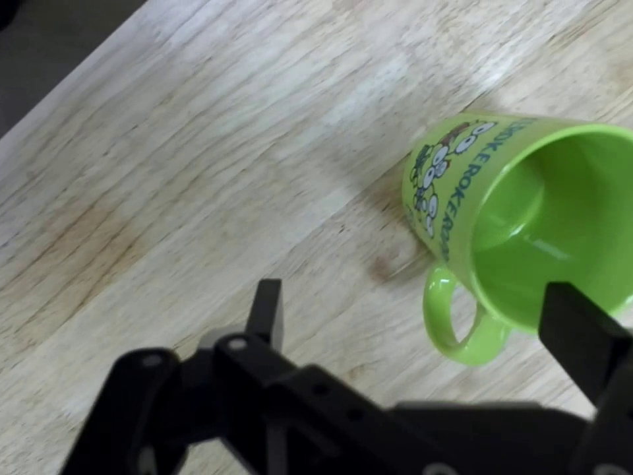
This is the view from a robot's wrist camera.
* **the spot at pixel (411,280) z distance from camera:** 28.9 centimeters
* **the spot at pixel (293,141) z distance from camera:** 25.6 centimeters
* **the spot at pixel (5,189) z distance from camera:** 24.8 centimeters
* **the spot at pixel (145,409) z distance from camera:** 9.3 centimeters
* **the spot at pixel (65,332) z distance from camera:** 27.6 centimeters
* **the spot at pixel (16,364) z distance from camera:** 27.8 centimeters
